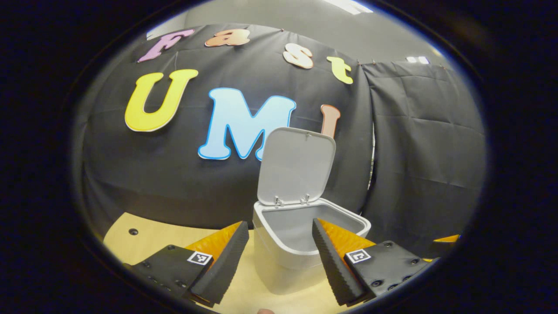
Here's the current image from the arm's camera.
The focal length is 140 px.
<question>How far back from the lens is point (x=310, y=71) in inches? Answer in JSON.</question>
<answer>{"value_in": 27.0}</answer>
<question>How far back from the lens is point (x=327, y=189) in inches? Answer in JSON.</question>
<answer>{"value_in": 30.2}</answer>
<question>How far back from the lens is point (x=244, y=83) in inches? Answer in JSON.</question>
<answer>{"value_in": 21.6}</answer>
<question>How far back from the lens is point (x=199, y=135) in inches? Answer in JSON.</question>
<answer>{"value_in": 20.1}</answer>
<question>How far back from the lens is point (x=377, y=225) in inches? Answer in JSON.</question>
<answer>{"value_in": 26.0}</answer>
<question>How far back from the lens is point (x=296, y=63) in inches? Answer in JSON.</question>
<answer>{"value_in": 25.2}</answer>
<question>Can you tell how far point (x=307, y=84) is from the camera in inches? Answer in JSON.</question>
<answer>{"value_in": 26.9}</answer>
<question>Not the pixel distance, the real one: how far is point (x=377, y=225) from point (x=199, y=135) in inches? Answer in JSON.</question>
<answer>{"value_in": 46.0}</answer>
